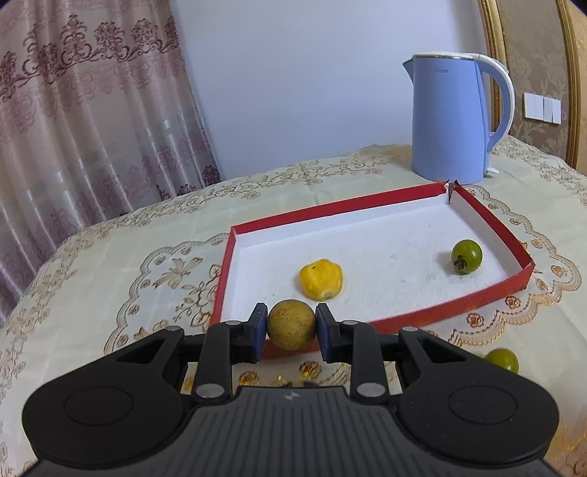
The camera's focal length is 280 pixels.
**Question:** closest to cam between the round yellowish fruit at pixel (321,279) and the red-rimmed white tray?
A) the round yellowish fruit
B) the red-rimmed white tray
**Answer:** A

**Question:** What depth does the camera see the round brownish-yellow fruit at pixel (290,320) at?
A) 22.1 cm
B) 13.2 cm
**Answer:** B

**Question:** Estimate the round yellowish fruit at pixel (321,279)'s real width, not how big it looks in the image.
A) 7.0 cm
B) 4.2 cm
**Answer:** B

